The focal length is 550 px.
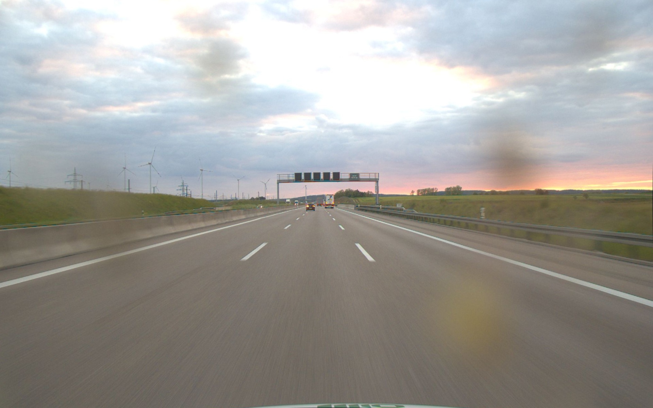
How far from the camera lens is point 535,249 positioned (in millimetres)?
18867

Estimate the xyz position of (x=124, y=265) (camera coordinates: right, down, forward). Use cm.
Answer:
(-494, 147, 1307)

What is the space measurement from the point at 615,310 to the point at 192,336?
6069 mm

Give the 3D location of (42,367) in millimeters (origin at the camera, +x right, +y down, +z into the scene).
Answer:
(-2631, 1448, 4995)

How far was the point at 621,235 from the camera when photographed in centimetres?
1603

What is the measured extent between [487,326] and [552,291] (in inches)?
134

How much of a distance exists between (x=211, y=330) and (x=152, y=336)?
2.22 ft

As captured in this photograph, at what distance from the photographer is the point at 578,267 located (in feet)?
44.5

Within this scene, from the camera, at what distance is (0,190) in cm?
5595

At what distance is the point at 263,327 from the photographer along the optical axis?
6.69 meters

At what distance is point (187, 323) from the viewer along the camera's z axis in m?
6.96

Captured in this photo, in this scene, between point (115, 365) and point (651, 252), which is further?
point (651, 252)

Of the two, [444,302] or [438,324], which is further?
[444,302]

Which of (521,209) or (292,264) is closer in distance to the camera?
(292,264)

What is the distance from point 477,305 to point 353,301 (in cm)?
189

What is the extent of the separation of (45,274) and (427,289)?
303 inches

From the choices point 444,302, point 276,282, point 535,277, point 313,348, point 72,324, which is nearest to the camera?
point 313,348

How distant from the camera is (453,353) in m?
5.58

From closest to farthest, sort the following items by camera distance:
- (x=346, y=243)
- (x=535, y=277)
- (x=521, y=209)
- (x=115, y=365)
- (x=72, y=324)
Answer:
(x=115, y=365)
(x=72, y=324)
(x=535, y=277)
(x=346, y=243)
(x=521, y=209)

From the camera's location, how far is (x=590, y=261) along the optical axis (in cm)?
1500

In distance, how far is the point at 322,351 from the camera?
569 centimetres

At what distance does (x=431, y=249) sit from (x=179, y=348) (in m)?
13.8

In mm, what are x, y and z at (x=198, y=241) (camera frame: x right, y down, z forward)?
(-5148, 1495, 21245)
